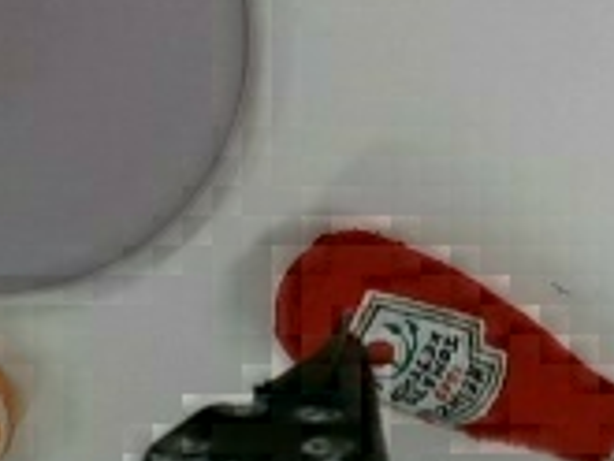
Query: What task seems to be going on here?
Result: The gripper seems to be reaching for or picking up a toy ketchup bottle.
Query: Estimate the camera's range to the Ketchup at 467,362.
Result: 0.512 m
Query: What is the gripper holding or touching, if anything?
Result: It appears to be touching the red ketchup bottle.
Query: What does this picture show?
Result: A red plush-looking ketchup bottle with a white label lies on a white surface beside part of a round gray object, with a black gripper reaching in from the bottom edge.
